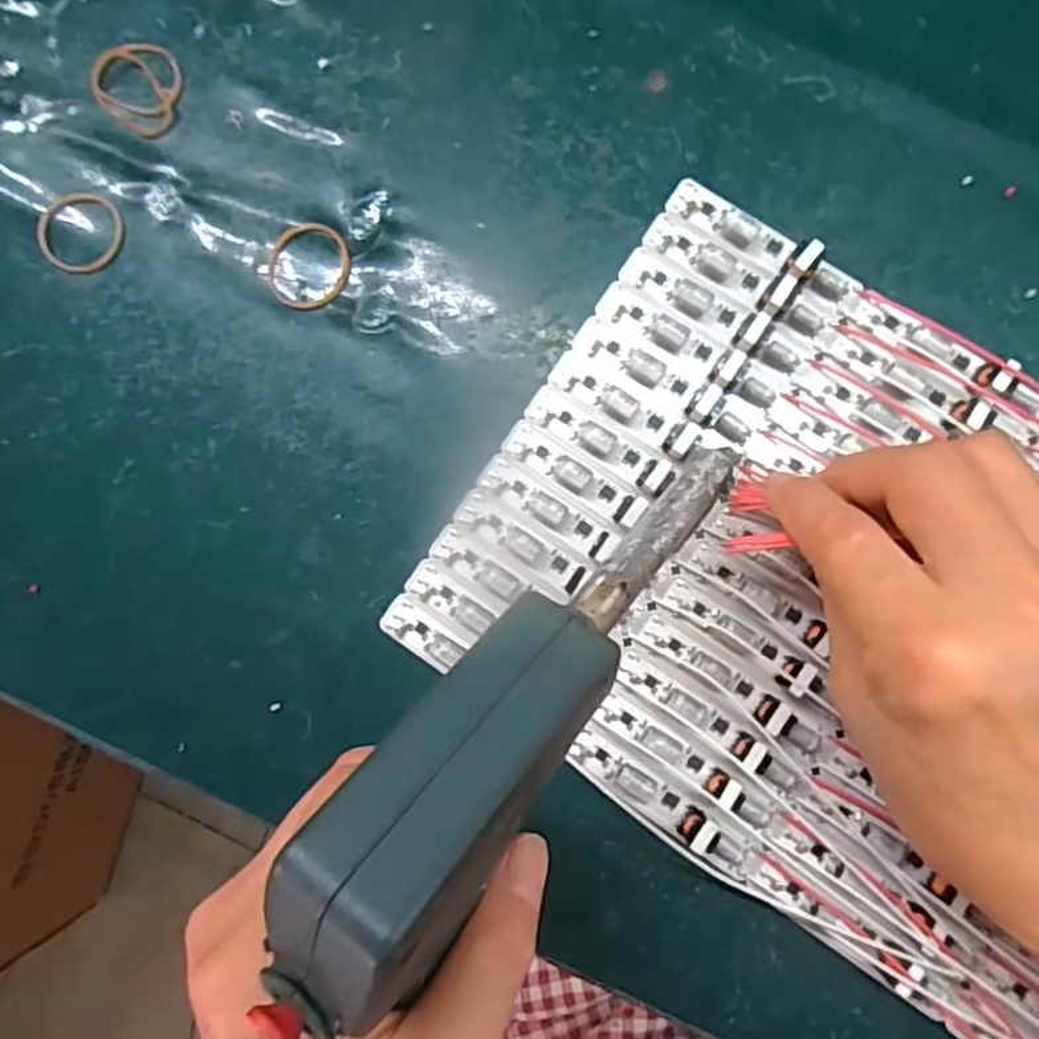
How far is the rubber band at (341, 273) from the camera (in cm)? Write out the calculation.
Edge pixels: (308, 222), (308, 311)
Real span ≈ 3.3 cm
Span in pixels = 311 - 222 = 89 px
Focal length ≈ 750 px
Distance = focal length × real span / span in pixels = 750 × 3.3 / 89 = 27.8 cm
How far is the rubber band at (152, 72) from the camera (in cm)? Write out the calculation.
Edge pixels: (144, 42), (144, 138)
Real span ≈ 3.7 cm
Span in pixels = 138 - 42 = 96 px
Distance = focal length × real span / span in pixels = 750 × 3.7 / 96 = 28.9 cm
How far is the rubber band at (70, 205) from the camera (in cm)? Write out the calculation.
Edge pixels: (35, 234), (125, 234)
Real span ≈ 3.4 cm
Span in pixels = 125 - 35 = 90 px
Distance = focal length × real span / span in pixels = 750 × 3.4 / 90 = 28.3 cm
